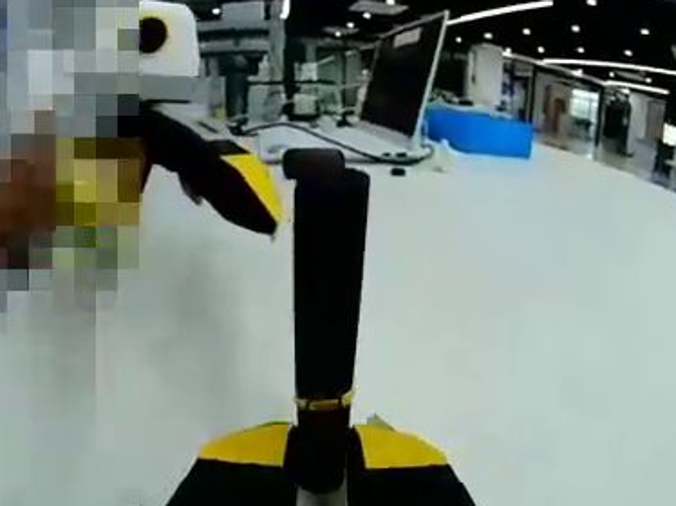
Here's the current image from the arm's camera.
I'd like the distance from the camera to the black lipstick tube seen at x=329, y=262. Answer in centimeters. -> 8.0
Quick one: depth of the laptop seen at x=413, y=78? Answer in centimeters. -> 63.5
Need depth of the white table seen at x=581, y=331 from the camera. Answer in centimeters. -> 20.3
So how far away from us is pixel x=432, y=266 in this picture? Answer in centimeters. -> 28.2
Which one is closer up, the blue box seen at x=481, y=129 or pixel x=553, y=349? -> pixel x=553, y=349
